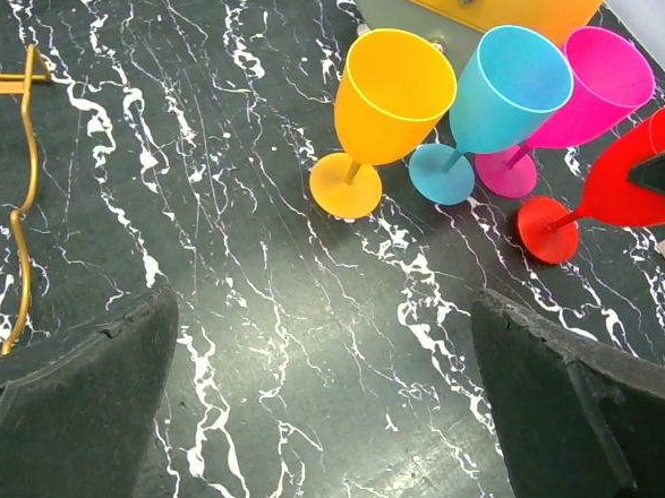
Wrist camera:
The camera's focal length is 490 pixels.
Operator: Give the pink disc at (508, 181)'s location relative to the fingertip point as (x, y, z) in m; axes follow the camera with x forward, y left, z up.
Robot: (0.388, -0.197, 0.080)
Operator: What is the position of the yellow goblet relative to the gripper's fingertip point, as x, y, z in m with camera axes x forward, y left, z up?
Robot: (0.252, -0.057, 0.143)
